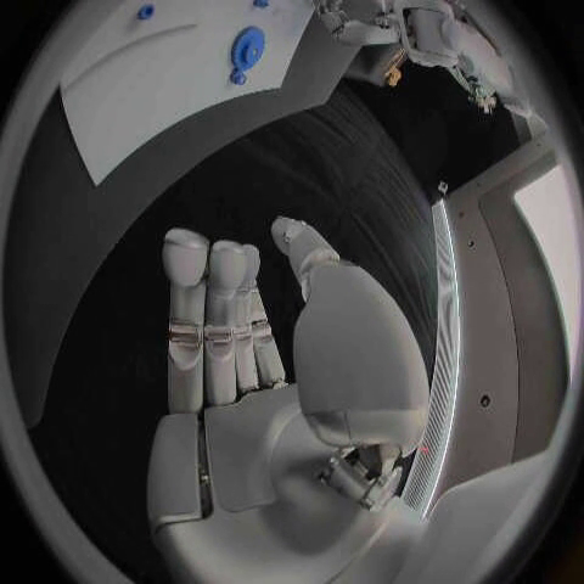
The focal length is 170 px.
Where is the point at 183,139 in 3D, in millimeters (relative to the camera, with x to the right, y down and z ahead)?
(-166, -193, 185)

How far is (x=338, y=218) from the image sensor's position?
0.86 meters

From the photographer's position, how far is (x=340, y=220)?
860mm

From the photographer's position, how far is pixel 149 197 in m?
0.20

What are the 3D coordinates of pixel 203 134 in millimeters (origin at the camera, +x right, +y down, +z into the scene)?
(-148, -223, 216)

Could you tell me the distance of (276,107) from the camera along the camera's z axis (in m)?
0.33

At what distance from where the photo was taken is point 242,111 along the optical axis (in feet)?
0.82

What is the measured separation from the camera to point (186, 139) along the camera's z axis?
0.627 ft

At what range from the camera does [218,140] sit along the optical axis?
261mm

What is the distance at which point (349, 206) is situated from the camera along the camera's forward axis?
93.0 cm

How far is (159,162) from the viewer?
0.574 ft
